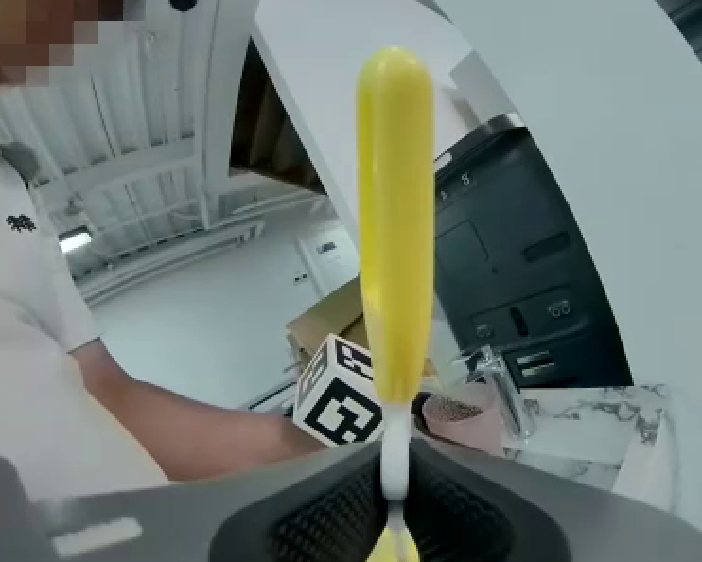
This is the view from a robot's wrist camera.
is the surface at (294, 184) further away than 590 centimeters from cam Nope
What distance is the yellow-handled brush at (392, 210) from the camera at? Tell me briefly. Maybe 9 centimeters.
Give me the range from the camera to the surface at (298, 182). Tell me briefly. Close to 284 centimeters.
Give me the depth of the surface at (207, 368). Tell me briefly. Around 327 centimeters.
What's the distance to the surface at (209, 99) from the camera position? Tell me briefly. The depth is 168 centimeters.
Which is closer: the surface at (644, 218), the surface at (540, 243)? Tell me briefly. The surface at (644, 218).
